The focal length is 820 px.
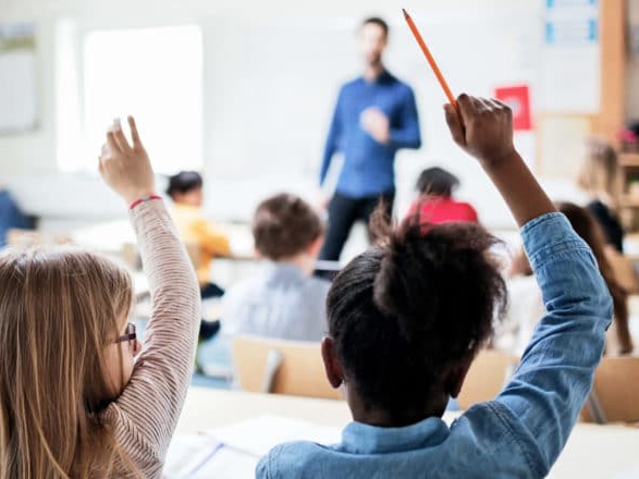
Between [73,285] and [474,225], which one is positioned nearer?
[474,225]

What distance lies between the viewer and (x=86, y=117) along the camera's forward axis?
6862mm

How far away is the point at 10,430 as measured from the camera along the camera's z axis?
1.03 metres

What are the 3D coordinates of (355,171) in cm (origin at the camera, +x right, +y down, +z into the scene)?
(19, -36, 432)

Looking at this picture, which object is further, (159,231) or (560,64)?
(560,64)

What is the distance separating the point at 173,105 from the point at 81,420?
5650 mm

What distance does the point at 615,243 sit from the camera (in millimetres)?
3985

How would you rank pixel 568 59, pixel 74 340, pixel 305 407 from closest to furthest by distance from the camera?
pixel 74 340 < pixel 305 407 < pixel 568 59

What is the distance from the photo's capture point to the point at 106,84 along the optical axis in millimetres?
6783

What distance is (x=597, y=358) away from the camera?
0.87m

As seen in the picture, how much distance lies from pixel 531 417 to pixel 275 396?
101 cm

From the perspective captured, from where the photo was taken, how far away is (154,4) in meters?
6.32

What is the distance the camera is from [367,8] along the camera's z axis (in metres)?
5.71

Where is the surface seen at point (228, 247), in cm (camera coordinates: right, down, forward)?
(-47, 4, 423)

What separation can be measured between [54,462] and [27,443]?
4cm

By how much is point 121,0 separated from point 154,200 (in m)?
5.64

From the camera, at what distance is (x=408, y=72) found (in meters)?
5.61

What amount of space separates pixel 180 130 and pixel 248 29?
1.02m

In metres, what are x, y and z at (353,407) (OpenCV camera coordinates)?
(0.04, 0.18, 0.88)

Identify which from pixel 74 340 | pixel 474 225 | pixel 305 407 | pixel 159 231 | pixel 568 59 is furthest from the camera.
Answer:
pixel 568 59

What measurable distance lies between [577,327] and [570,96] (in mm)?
4803

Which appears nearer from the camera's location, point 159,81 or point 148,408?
point 148,408

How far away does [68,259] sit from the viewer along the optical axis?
1081 mm
